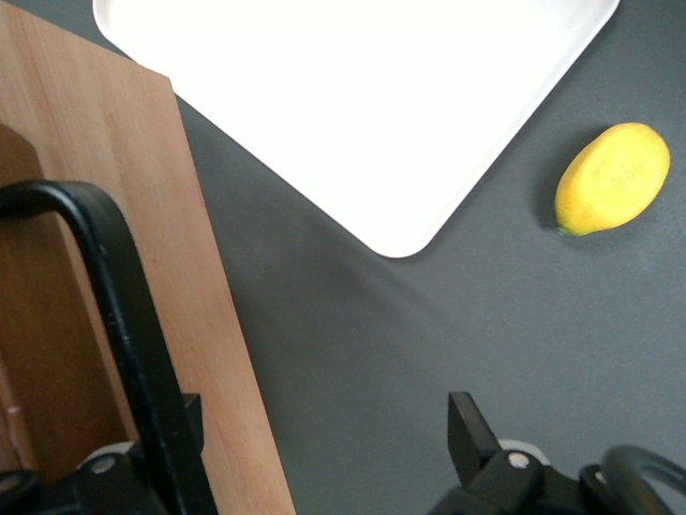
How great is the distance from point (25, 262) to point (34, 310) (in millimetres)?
15

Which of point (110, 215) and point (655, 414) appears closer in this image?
point (110, 215)

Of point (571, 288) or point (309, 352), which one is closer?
point (571, 288)

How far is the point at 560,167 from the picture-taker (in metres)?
0.320

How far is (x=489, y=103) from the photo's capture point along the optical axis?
1.056 feet

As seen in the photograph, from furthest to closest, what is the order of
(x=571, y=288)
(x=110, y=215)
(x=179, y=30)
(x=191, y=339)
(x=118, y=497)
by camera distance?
1. (x=179, y=30)
2. (x=571, y=288)
3. (x=191, y=339)
4. (x=110, y=215)
5. (x=118, y=497)

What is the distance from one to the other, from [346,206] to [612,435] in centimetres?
29.6

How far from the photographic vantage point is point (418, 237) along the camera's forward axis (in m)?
0.350

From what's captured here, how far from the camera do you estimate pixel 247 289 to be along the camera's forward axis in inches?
15.78

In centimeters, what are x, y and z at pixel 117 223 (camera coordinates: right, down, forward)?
(-6.2, -0.9, 11.0)

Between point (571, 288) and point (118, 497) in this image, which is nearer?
point (118, 497)

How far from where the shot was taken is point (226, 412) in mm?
207

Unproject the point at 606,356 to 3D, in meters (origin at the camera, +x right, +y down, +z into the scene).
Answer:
(0.211, 0.081, 0.334)

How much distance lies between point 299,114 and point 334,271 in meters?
0.142

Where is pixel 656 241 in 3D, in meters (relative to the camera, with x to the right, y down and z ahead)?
(0.236, -0.012, 0.313)

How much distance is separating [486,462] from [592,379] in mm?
295

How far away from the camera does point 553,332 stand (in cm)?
34.1

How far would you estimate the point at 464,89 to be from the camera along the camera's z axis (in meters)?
0.324

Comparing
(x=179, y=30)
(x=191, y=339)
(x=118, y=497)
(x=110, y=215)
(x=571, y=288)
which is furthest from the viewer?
(x=179, y=30)

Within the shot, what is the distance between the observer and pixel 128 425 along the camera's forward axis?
0.469 ft

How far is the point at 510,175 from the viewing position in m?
0.329

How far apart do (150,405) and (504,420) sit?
0.337 m

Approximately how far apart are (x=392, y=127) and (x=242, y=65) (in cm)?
14.5
